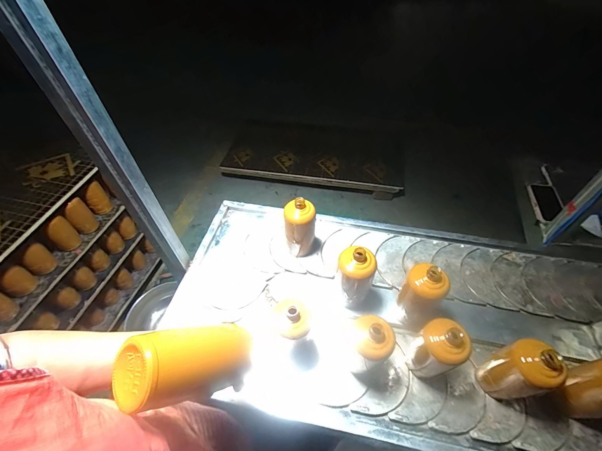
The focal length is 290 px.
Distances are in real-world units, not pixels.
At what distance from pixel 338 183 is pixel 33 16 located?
5.233ft

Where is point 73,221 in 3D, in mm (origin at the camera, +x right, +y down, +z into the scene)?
(-831, -15, 1059)

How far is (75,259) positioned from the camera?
41.11 inches

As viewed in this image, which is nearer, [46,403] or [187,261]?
[46,403]

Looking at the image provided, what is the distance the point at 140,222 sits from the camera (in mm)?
631

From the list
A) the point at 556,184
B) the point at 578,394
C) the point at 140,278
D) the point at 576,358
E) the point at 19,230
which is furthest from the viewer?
the point at 140,278

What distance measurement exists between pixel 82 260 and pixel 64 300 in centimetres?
15.7

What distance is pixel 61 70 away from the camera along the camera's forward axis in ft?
1.313

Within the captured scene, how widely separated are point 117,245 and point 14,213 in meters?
0.398

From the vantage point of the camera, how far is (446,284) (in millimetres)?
560

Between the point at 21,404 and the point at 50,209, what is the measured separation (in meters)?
0.974

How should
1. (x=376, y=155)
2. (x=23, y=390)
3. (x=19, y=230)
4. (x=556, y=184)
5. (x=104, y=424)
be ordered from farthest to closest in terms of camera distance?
(x=376, y=155)
(x=556, y=184)
(x=19, y=230)
(x=104, y=424)
(x=23, y=390)

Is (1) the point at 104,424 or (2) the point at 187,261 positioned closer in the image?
(1) the point at 104,424

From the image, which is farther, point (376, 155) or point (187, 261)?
point (376, 155)

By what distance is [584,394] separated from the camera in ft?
1.707

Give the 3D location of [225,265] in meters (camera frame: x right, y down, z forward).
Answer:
(-0.218, 0.116, 0.834)

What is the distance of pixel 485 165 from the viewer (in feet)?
5.645

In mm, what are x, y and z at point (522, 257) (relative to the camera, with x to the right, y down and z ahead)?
(609, 88, 796)

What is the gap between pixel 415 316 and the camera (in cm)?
65.9

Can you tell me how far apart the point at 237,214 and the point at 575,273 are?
961 millimetres

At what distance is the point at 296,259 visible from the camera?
0.815 metres

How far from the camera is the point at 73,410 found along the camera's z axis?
0.224m

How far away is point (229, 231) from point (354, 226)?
386mm
